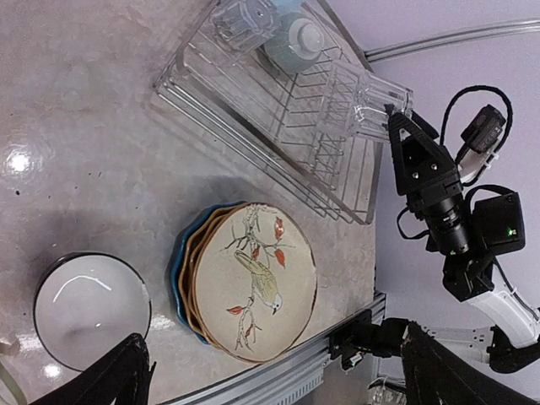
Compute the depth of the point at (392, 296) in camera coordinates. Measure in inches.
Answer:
Relative to the camera, the point at (392, 296) sits at a depth of 31.7 inches.
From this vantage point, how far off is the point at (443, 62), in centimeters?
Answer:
The depth of the point at (443, 62) is 69.1 centimeters.
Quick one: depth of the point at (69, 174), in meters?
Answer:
Along the camera's viewing axis, the point at (69, 174) is 0.256 meters out.
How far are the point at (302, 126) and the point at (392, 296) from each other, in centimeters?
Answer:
The actual distance between the point at (302, 126) and the point at (392, 296) is close to 58.8 centimeters.
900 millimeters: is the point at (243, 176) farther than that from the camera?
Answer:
no
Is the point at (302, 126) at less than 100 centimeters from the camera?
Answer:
yes
